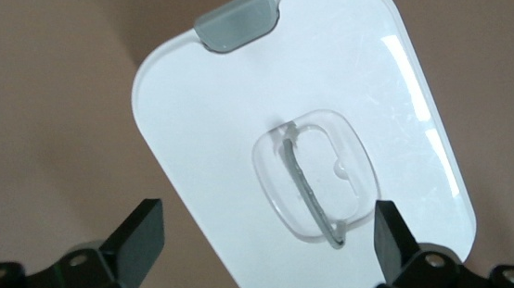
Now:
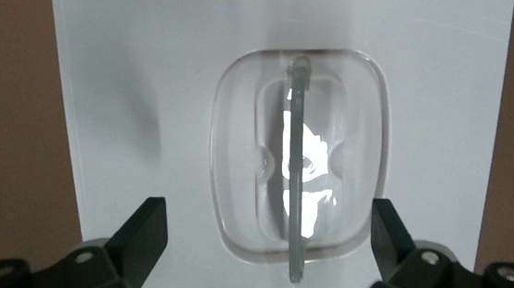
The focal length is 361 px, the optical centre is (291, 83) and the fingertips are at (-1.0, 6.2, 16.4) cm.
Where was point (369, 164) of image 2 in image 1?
[361, 163]
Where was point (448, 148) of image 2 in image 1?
[406, 136]
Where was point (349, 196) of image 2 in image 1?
[358, 186]
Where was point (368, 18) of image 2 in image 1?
[316, 88]
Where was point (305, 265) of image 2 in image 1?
[347, 235]
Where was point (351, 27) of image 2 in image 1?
[308, 98]
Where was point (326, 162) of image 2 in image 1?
[333, 174]
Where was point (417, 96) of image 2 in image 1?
[370, 115]
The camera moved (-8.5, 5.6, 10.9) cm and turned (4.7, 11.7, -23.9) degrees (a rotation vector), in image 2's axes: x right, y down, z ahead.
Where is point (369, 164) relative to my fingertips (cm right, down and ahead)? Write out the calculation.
Match in image 1: (361, 163)
Lens distortion: small
Corrected for the turn = (361, 163) rotated by (-4.7, -11.7, 23.9) degrees = (244, 200)
Parallax in x = 244 - 369 = -125 px
Pixels from centre = 244 - 291 = -47 px
Depth = (focal length · move right - pixels from centre · move ahead) / parallax = (361 · (-8.5) - (-47) · 10.9) / (-125) = (-3068.5 - (-512.3)) / (-125) = -2556.2 / (-125) = 20.4 cm
Right of the camera = (x - centre x) · depth / focal length = (369 - 291) · 20.4 / 361 = 4.4 cm
Down from the camera = (y - centre y) · depth / focal length = (164 - 83) · 20.4 / 361 = 4.6 cm
From the fingertips = (right, down, depth) - fingertips = (4.4, 4.6, 20.4) - (-1.0, 6.2, 16.4) = (5.4, -1.6, 4.0) cm
Would the fingertips close on that exact spot? no
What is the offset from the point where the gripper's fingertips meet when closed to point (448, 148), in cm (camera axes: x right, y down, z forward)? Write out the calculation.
Match in image 1: (406, 136)
Lens distortion: small
Corrected for the turn = (406, 136) rotated by (-4.7, -11.7, 23.9) degrees = (296, 190)
Parallax in x = 296 - 448 = -152 px
Pixels from centre = 296 - 291 = 5 px
Depth = (focal length · move right - pixels from centre · move ahead) / parallax = (361 · (-8.5) - 5 · 10.9) / (-152) = (-3068.5 - 54.5) / (-152) = -3123 / (-152) = 20.5 cm
Right of the camera = (x - centre x) · depth / focal length = (448 - 291) · 20.5 / 361 = 8.9 cm
Down from the camera = (y - centre y) · depth / focal length = (148 - 83) · 20.5 / 361 = 3.7 cm
From the fingertips = (right, down, depth) - fingertips = (8.9, 3.7, 20.5) - (-1.0, 6.2, 16.4) = (9.9, -2.5, 4.1) cm
Would the fingertips close on that exact spot? no
